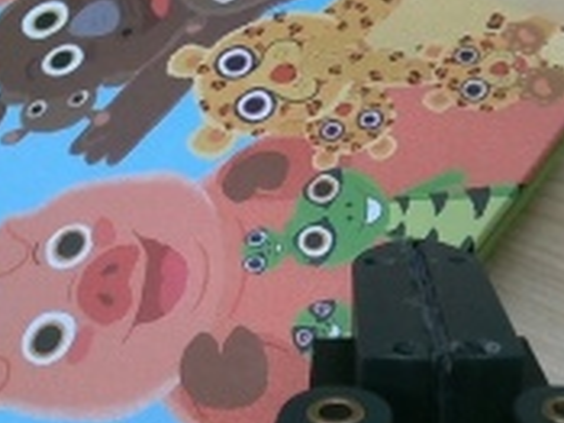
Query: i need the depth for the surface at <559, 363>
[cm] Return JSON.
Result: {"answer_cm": 12.2}
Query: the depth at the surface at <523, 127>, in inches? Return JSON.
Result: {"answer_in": 4.4}
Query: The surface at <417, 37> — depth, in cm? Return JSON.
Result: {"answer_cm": 13.5}
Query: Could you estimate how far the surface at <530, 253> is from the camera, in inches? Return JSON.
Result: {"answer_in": 5.3}
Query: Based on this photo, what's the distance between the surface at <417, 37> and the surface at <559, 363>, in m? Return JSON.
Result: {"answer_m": 0.067}
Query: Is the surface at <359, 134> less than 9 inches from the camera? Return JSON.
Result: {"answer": true}
